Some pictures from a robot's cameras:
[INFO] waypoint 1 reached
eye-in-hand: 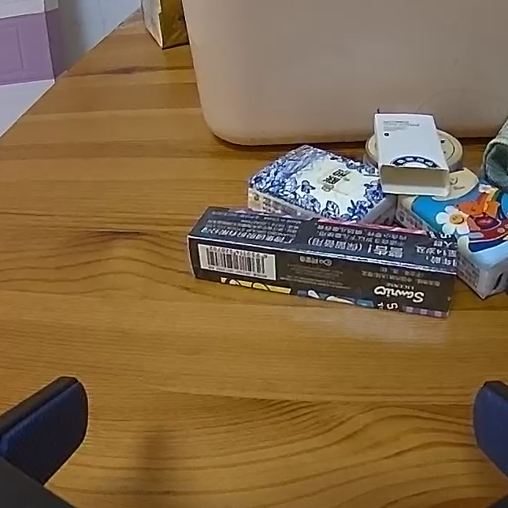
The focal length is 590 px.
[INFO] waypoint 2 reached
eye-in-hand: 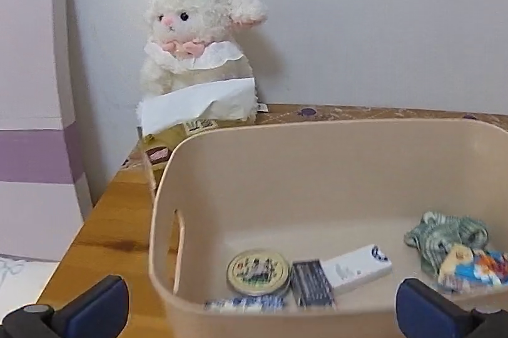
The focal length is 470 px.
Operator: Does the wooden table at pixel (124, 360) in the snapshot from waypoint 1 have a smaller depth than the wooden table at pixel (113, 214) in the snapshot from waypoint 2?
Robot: Yes
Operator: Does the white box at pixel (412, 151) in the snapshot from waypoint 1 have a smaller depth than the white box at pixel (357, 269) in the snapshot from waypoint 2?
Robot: Yes
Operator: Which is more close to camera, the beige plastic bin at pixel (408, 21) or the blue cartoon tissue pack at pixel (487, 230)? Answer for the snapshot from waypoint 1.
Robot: The blue cartoon tissue pack
